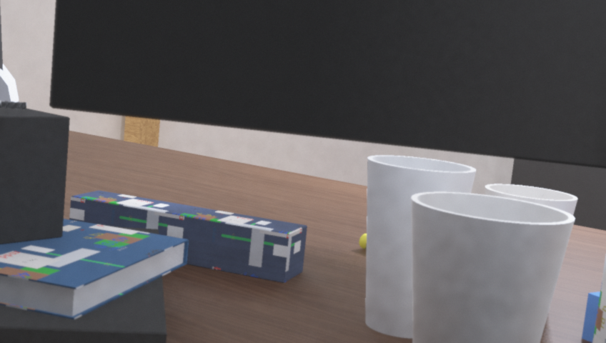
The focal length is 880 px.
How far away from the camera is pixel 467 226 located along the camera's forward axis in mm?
439

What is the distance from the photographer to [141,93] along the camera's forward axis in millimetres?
338

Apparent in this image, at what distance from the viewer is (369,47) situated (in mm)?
327

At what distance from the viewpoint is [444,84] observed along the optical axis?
0.326m

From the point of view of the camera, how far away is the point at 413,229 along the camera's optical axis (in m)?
0.473

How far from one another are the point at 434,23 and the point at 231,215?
0.415 metres

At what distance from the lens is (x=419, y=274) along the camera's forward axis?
468 mm

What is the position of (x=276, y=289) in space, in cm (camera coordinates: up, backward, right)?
(-8.8, -65.4, -1.9)

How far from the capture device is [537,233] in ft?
1.433

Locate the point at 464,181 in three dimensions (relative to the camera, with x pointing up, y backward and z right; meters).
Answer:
(-0.007, -0.555, 0.102)

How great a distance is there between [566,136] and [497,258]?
0.419 feet

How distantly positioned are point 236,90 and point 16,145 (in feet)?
0.787

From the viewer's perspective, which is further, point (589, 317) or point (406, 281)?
point (589, 317)

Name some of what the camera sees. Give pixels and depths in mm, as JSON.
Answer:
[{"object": "bolt", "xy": [13, 104], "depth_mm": 539}, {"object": "box", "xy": [205, 233], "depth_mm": 690}]

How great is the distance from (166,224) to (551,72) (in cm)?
43.7

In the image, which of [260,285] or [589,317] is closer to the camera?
[589,317]

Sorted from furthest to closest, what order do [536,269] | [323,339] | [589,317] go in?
[589,317] > [323,339] > [536,269]

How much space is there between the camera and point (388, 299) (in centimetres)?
56.7
